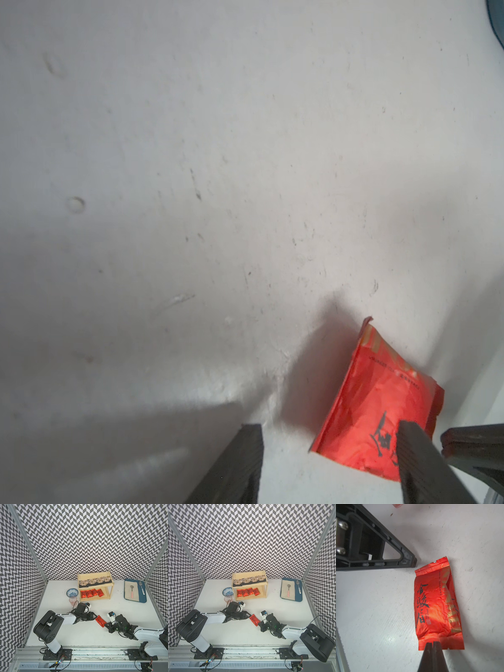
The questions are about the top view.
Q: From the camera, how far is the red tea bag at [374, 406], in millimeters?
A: about 108 mm
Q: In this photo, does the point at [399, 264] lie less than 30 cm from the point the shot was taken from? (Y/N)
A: Y
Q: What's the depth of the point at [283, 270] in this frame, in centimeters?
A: about 11.1 cm
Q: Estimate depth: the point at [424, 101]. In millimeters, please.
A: about 175 mm
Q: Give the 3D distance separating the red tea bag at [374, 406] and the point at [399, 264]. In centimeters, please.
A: about 7.9 cm
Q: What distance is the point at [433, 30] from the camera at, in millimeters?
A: about 185 mm
